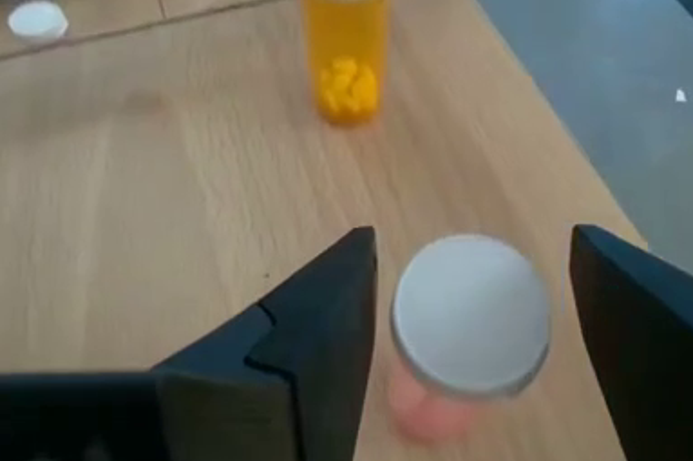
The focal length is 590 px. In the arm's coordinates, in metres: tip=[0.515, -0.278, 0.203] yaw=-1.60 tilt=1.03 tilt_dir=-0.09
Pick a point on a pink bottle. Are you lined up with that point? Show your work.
Pink bottle: at (460, 329)
Going straight down, the gripper lands at: (486, 247)
Offset right in the image ≈ -0.006 m
Offset up in the image ≈ -0.018 m
Image right, in the arm's axes = (cos(yaw), sin(yaw)) = (cos(-1.60), sin(-1.60)) = (-0.029, -1.000)
Image up, in the arm's axes = (-sin(yaw), cos(yaw)) = (1.000, -0.029)
Move = offset right × image right + offset up × image up = -0.006 × (-0.029, -1.000) + (-0.018) × (1.000, -0.029) = (-0.018, 0.007) m
Goal = tip + move = (0.515, -0.278) + (-0.018, 0.007) = (0.497, -0.271) m
Length of the move = √((-0.018)² + 0.007²) = 0.019 m
Lined up (within 0.02 m)? 0.019 < 0.02, so yes
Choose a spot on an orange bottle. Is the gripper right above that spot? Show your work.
Orange bottle: at (341, 18)
Going straight down, the gripper lands at: (486, 247)
Offset right in the image ≈ -0.033 m
Offset up in the image ≈ 0.067 m
Image right, in the arm's axes = (cos(yaw), sin(yaw)) = (cos(-1.60), sin(-1.60)) = (-0.029, -1.000)
Image up, in the arm's axes = (-sin(yaw), cos(yaw)) = (1.000, -0.029)
Move = offset right × image right + offset up × image up = -0.033 × (-0.029, -1.000) + 0.067 × (1.000, -0.029) = (0.068, 0.031) m
Goal = tip + move = (0.515, -0.278) + (0.068, 0.031) = (0.583, -0.247) m
Length of the move = √(0.068² + 0.031²) = 0.075 m
Lined up (within 0.02 m)? 0.075 ≥ 0.02, so no
